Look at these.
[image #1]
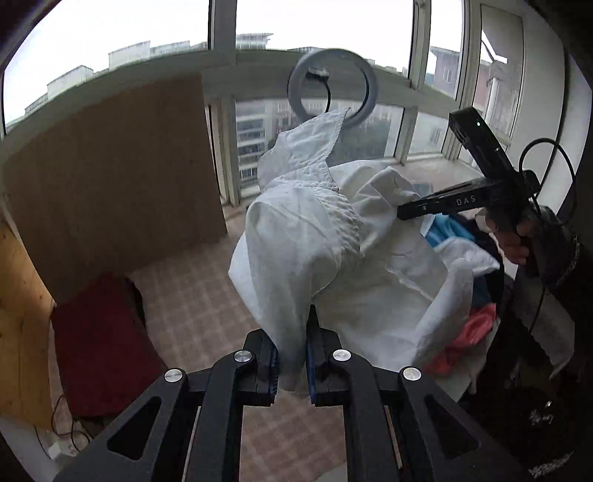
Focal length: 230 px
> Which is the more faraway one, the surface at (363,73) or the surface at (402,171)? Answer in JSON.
{"value": "surface at (402,171)"}
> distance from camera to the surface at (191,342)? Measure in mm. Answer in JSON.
{"value_mm": 361}
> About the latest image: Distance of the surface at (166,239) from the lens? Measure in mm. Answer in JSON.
{"value_mm": 483}
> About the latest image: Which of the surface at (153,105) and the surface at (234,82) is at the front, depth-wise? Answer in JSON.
{"value": "surface at (153,105)"}
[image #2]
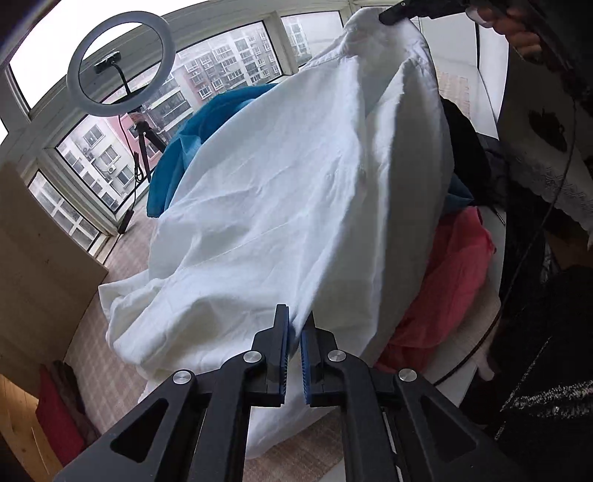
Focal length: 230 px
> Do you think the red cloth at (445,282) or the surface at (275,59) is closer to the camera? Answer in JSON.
{"value": "red cloth at (445,282)"}
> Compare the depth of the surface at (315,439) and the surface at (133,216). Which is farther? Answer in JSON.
{"value": "surface at (133,216)"}
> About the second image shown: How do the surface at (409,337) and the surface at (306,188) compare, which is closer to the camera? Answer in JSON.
{"value": "surface at (306,188)"}
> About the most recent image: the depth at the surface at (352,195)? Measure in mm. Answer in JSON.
{"value_mm": 104}
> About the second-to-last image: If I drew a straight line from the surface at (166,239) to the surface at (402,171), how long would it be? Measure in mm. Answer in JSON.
{"value_mm": 1062}
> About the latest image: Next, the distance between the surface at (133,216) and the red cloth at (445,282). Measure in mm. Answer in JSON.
{"value_mm": 628}
